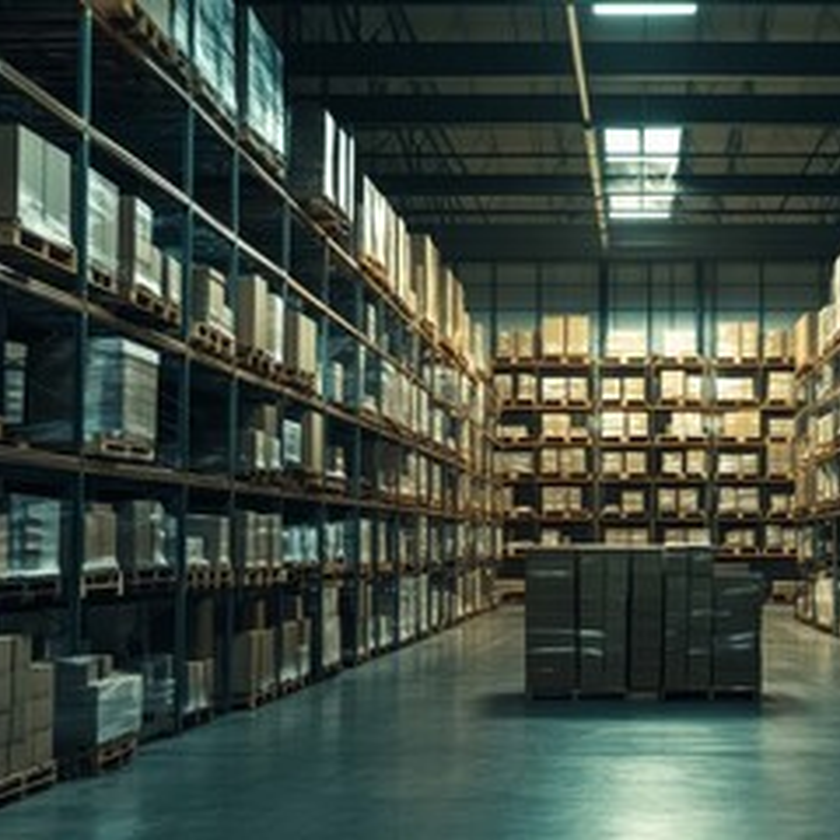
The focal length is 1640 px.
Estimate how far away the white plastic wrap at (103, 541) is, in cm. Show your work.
Edge pixels: (98, 502), (101, 570)
Physical size ≈ 38.3 cm
Size in pixels = √((101 - 98)² + (570 - 502)²) = 68 px
Distance from the camera = focal length × physical size / size in pixels = 1640 × 38.3 / 68 = 923.7 cm
